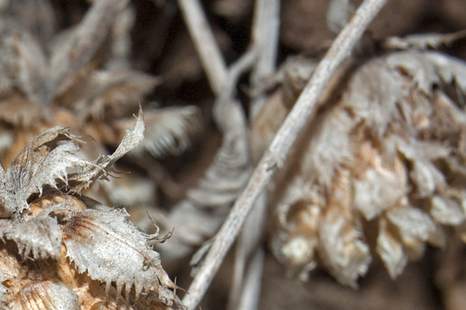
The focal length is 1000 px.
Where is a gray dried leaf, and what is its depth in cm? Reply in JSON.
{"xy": [205, 202], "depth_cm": 8.1}
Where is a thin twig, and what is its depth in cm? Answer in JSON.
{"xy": [245, 272], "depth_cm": 8.1}
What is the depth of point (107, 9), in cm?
8.2
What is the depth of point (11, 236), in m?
0.058
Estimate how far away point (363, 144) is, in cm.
7.5
